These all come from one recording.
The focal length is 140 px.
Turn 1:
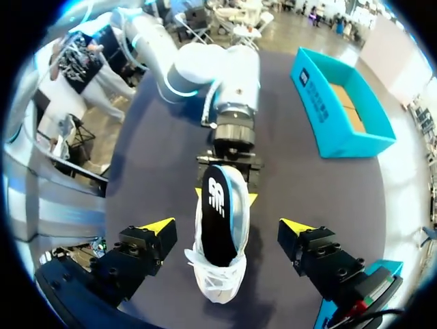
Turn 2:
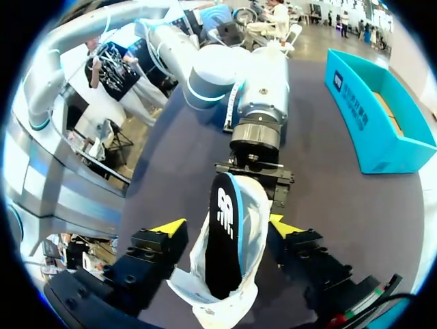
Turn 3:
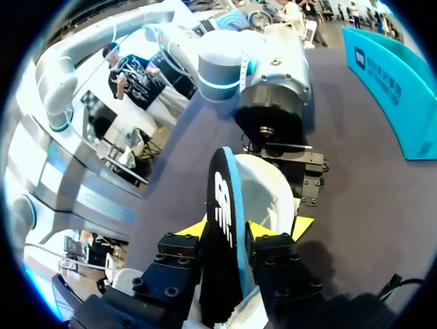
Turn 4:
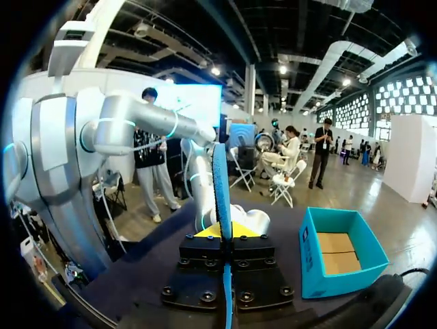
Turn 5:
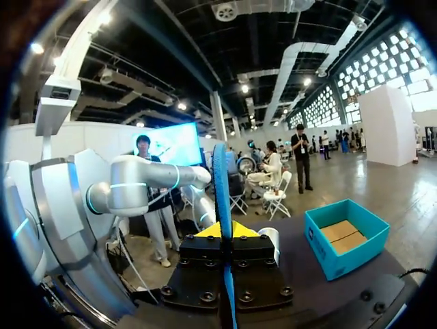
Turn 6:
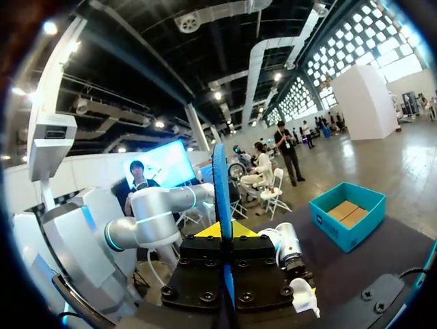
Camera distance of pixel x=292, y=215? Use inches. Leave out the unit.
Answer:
35.9
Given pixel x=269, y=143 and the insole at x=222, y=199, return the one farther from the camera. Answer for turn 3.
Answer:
pixel x=269, y=143
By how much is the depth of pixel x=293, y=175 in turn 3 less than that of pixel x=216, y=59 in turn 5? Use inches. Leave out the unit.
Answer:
144.3
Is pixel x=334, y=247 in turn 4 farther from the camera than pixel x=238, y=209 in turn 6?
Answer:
nope
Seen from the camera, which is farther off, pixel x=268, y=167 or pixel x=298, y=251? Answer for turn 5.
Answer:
pixel x=268, y=167
